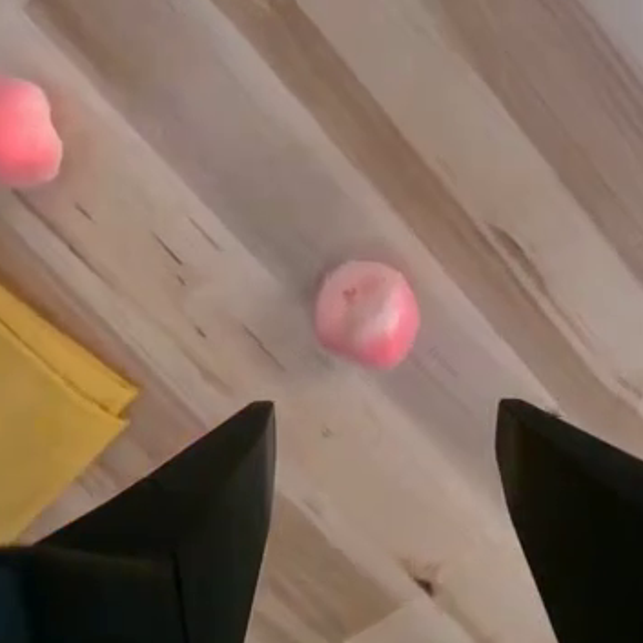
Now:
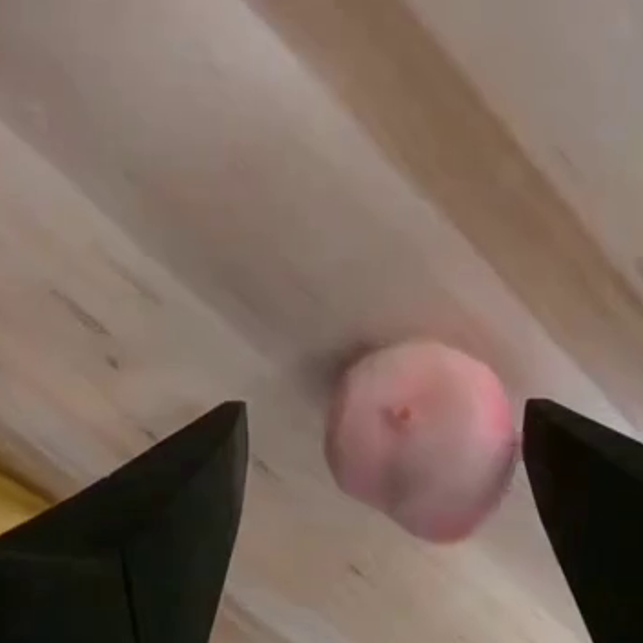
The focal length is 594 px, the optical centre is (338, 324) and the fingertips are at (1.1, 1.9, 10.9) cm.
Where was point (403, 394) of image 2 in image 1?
[353, 283]
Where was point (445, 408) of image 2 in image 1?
[375, 291]
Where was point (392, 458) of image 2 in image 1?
[346, 315]
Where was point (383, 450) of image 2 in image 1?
[341, 312]
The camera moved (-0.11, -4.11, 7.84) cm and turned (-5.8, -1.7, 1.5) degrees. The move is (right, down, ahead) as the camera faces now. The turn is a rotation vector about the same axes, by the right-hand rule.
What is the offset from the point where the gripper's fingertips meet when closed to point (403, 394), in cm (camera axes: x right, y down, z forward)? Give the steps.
Match in image 1: (353, 283)
Lens distortion: small
Corrected for the turn = (353, 283) rotated by (5.8, 1.7, -1.5) degrees = (369, 221)
Parallax in y = 221 - 394 = -173 px
Pixels from centre = 221 - 324 = -103 px
Depth = (focal length * move down - pixels from centre * move ahead) / parallax = (594 * (-4.11) - (-103) * 7.84) / (-173) = (-2441.34 - (-807.52)) / (-173) = -1633.82 / (-173) = 9.4 cm
Right of the camera = (x - centre x) * depth / focal length = (403 - 338) * 9.4 / 594 = 1.0 cm
Down from the camera = (y - centre y) * depth / focal length = (394 - 324) * 9.4 / 594 = 1.1 cm
Offset = (right, down, depth) - fingertips = (1.0, 1.1, 9.4) - (1.1, 1.9, 10.9) = (-0.1, -0.8, -1.5) cm
Is that point where the fingertips would close? maybe
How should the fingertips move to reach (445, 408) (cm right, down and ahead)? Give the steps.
Match in image 1: (375, 291)
Lens distortion: small
Corrected for the turn = (375, 291) rotated by (5.8, 1.7, -1.5) degrees = (392, 229)
Parallax in y = 229 - 408 = -179 px
Pixels from centre = 229 - 324 = -95 px
Depth = (focal length * move down - pixels from centre * move ahead) / parallax = (594 * (-4.11) - (-95) * 7.84) / (-179) = (-2441.34 - (-744.8)) / (-179) = -1696.54 / (-179) = 9.5 cm
Right of the camera = (x - centre x) * depth / focal length = (445 - 338) * 9.5 / 594 = 1.7 cm
Down from the camera = (y - centre y) * depth / focal length = (408 - 324) * 9.5 / 594 = 1.3 cm
Offset = (right, down, depth) - fingertips = (1.7, 1.3, 9.5) - (1.1, 1.9, 10.9) = (0.6, -0.6, -1.4) cm
Is that point where the fingertips would close? yes
